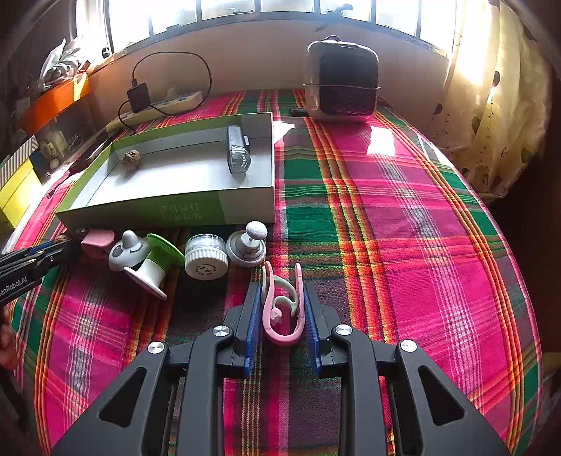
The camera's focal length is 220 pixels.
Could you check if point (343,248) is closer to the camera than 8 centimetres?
No.
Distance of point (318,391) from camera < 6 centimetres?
No.
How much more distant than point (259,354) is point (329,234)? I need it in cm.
5.1 centimetres.
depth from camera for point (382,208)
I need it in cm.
17.3 centimetres.
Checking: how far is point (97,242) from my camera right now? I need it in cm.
12.7 centimetres.
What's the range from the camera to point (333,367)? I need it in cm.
6.4 centimetres.
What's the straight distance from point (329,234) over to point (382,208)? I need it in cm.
6.0 centimetres.
